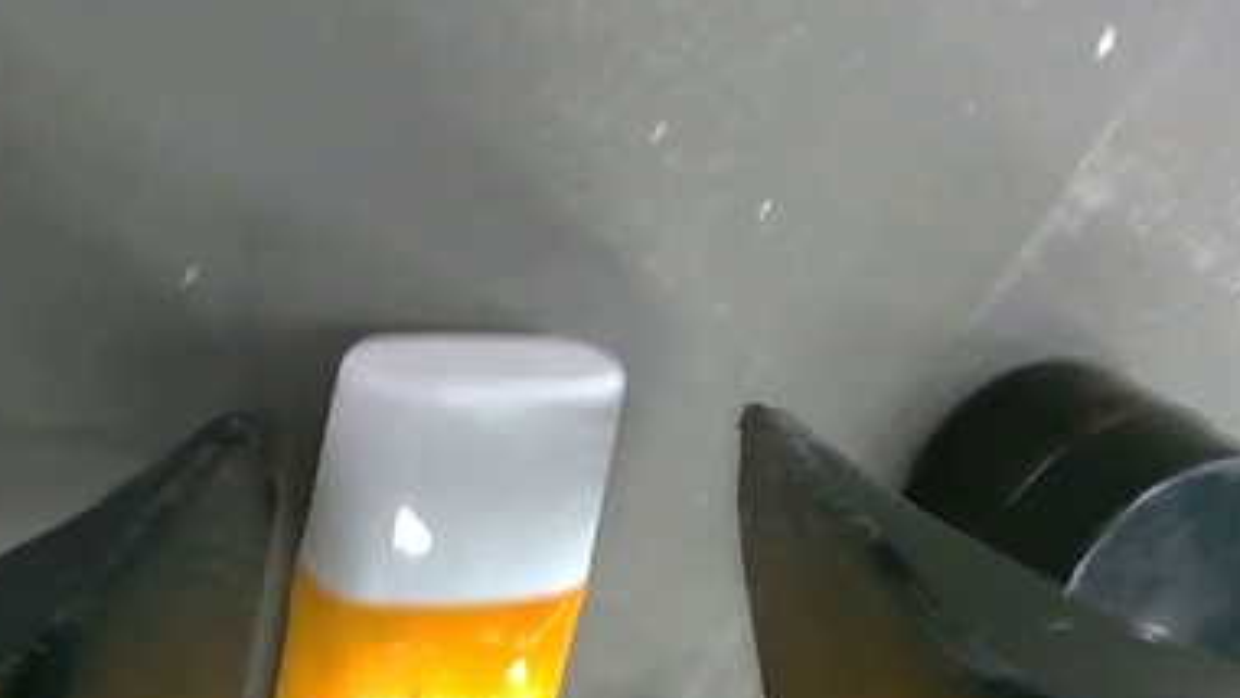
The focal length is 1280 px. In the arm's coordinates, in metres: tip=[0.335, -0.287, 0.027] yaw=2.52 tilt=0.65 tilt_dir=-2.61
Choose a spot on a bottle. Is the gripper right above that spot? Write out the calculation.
Bottle: pixel (455, 513)
Spot straight below the gripper: (497, 443)
Offset right in the picture ≈ -0.007 m
Offset up in the picture ≈ -0.005 m
Picture right, in the arm's axes = (cos(yaw), sin(yaw)) = (cos(2.52), sin(2.52)) = (-0.813, 0.582)
Picture up, in the arm's axes = (-sin(yaw), cos(yaw)) = (-0.582, -0.813)
Move = offset right × picture right + offset up × picture up = -0.007 × (-0.813, 0.582) + (-0.005) × (-0.582, -0.813) = (0.009, 0.000) m
Goal = tip + move = (0.335, -0.287) + (0.009, 0.000) = (0.344, -0.287) m
Length of the move = √(0.009² + 0.000²) = 0.009 m
Lined up (within 0.02 m)? 0.009 < 0.02, so yes
